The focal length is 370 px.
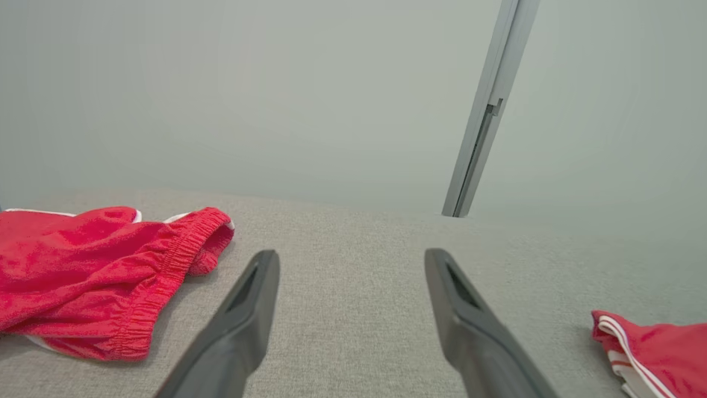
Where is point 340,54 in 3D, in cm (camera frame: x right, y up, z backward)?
(-2.4, 26.1, -68.9)

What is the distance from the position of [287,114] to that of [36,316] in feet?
1.843

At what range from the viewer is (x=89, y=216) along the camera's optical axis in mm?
311

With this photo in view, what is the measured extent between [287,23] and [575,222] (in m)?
0.759

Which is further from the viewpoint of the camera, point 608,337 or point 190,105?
point 190,105

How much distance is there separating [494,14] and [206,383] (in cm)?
76.8

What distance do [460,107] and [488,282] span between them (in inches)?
18.87

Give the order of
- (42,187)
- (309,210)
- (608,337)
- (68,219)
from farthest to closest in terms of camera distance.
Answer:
(42,187) > (309,210) > (68,219) > (608,337)

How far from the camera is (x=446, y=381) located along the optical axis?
9.09 inches

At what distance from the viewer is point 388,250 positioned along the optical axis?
0.375 meters

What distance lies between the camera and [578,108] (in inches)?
29.60

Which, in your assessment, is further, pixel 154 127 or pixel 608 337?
pixel 154 127

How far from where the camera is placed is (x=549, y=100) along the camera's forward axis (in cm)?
74.6

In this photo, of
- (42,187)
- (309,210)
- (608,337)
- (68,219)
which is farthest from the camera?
(42,187)

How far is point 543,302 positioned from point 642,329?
3.05 inches

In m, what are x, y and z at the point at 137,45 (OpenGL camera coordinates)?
(-0.375, 0.267, -0.660)

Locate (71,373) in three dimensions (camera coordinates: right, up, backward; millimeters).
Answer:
(-166, -102, -204)

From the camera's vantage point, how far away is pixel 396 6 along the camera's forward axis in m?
0.664

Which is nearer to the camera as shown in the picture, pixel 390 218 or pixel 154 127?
pixel 390 218

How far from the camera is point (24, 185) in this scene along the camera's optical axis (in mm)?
742

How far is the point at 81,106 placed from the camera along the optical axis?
0.691m

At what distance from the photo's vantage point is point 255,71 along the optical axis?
691mm

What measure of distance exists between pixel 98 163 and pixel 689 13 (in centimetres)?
118.1
